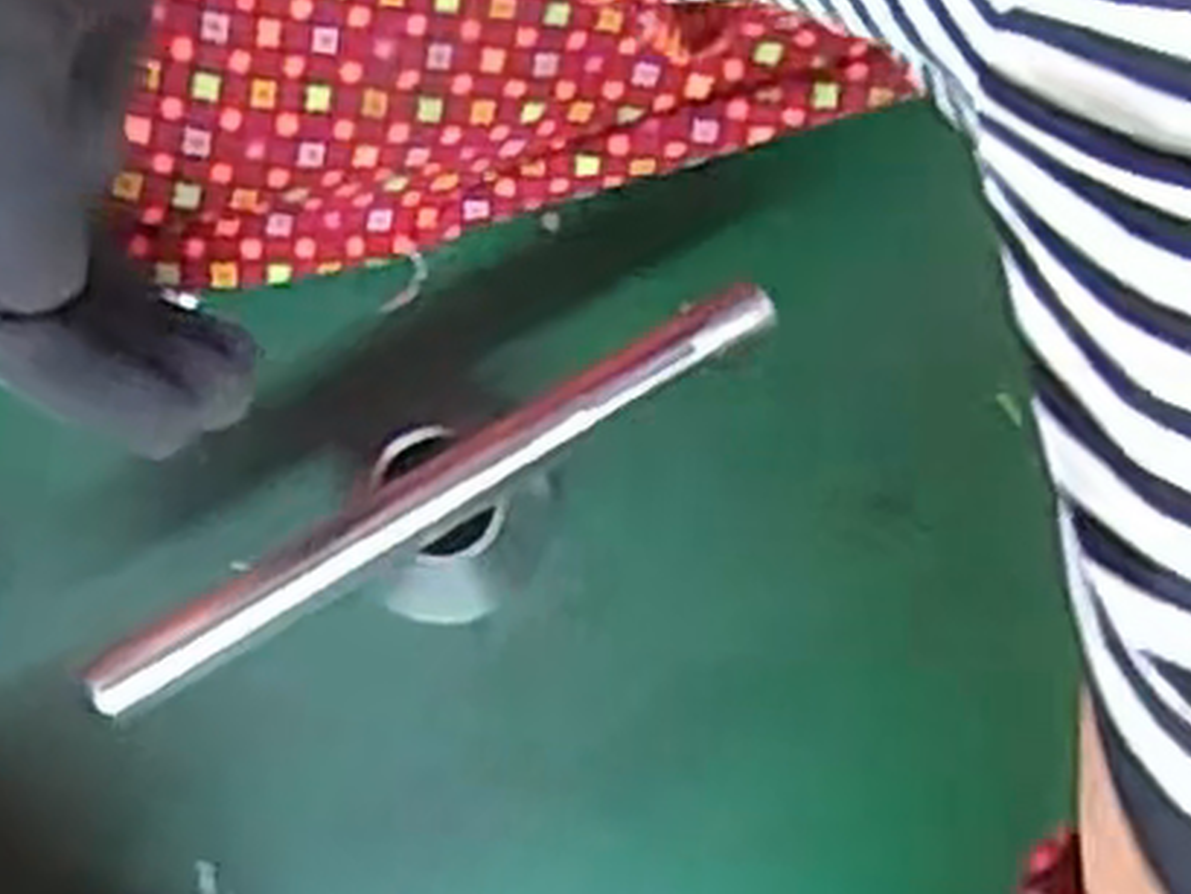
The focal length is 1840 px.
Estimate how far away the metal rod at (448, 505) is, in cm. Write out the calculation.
Edges: (86, 697), (771, 300)
Physical size ≈ 20.7 cm
Size in the image = √((771 − 86)² + (697 − 300)²) = 792 px
Distance from the camera = focal length × physical size / size in the image = 1840 × 20.7 / 792 = 48.1 cm
